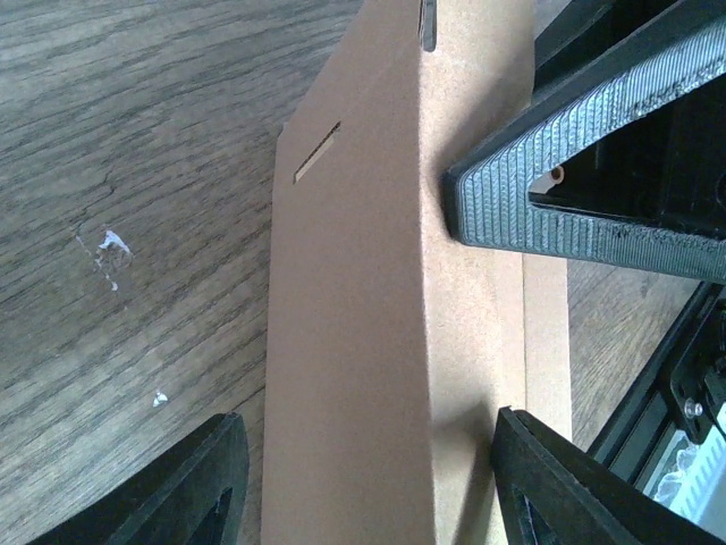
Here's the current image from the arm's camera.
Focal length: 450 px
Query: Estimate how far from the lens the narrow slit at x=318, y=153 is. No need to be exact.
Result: 15 centimetres
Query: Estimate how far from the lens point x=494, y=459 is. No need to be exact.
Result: 9 centimetres
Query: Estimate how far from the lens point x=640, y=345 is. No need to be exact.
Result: 34 centimetres
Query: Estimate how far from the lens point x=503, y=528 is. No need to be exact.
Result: 9 centimetres
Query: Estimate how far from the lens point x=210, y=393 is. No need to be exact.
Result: 18 centimetres
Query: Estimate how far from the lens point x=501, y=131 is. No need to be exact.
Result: 8 centimetres
